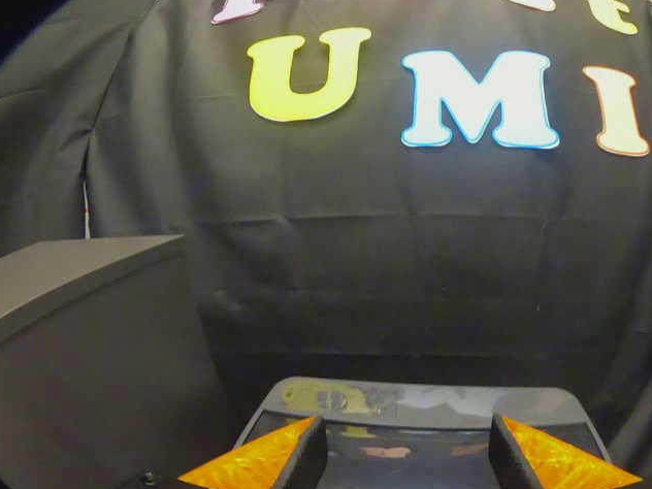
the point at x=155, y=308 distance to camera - 0.266 meters
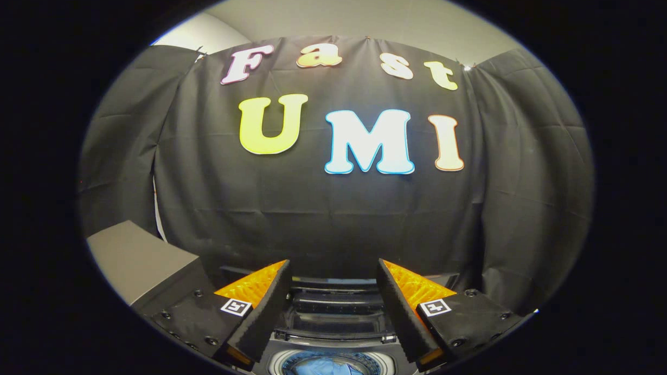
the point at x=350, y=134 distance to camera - 0.663 meters
